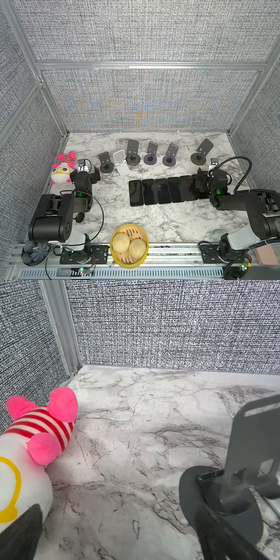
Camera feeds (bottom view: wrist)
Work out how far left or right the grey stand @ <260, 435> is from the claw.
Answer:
Around 10.3 centimeters to the right.
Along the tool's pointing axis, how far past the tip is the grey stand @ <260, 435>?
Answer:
Approximately 3.4 centimeters.
